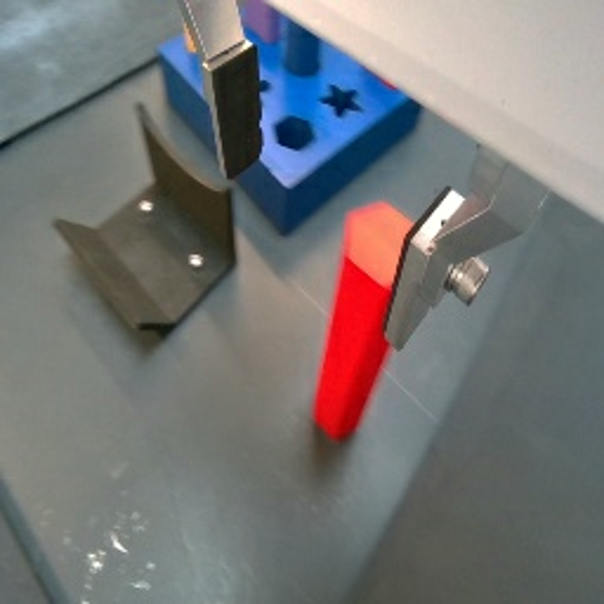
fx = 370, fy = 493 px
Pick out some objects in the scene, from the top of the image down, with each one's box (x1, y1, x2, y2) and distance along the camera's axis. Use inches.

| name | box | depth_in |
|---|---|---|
| blue shape sorter box | [158, 33, 420, 234] | 14.7 |
| black metal bracket | [54, 106, 236, 330] | 13.7 |
| red hexagonal block | [314, 203, 413, 439] | 8.1 |

